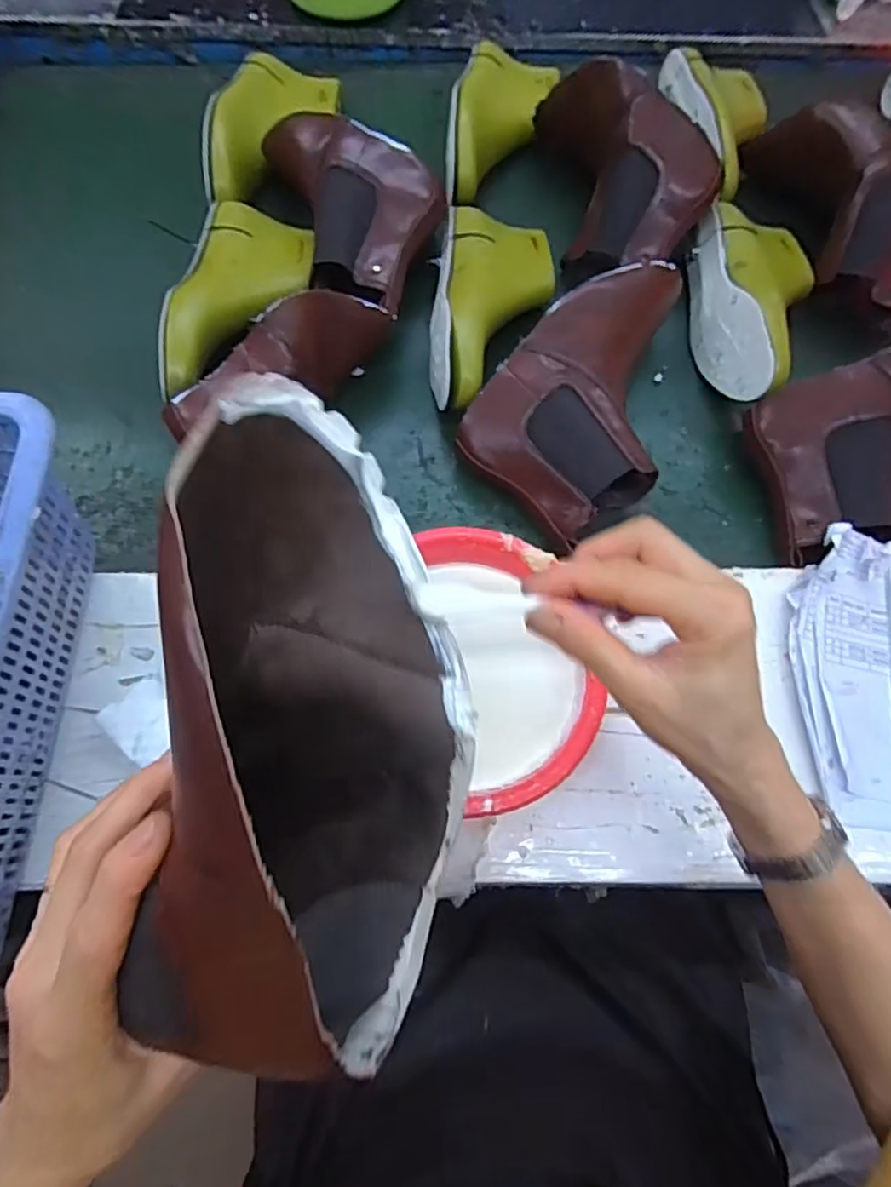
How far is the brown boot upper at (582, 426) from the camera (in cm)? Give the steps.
Endpoints: (676, 267), (477, 470)
True size ≈ 25.6 cm
Size in pixels = √((676 - 477)² + (470 - 267)²) = 284 px
Focal length ≈ 630 px
Depth = focal length · true size / size in pixels = 630 · 25.6 / 284 = 56.8 cm
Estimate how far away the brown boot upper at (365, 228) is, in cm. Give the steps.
Endpoints: (263, 141), (439, 224)
True size ≈ 19.5 cm
Size in pixels = √((439 - 263)² + (224 - 141)²) = 195 px
Depth = focal length · true size / size in pixels = 630 · 19.5 / 195 = 63.0 cm
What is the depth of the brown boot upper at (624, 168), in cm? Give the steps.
Endpoints: (609, 58), (650, 260)
True size ≈ 21.1 cm
Size in pixels = √((650 - 609)² + (260 - 58)²) = 206 px
Depth = focal length · true size / size in pixels = 630 · 21.1 / 206 = 64.5 cm
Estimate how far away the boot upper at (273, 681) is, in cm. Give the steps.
Endpoints: (319, 398), (260, 1078)
True size ≈ 25.5 cm
Size in pixels = √((319 - 260)² + (1078 - 398)²) = 683 px
Depth = focal length · true size / size in pixels = 630 · 25.5 / 683 = 23.5 cm
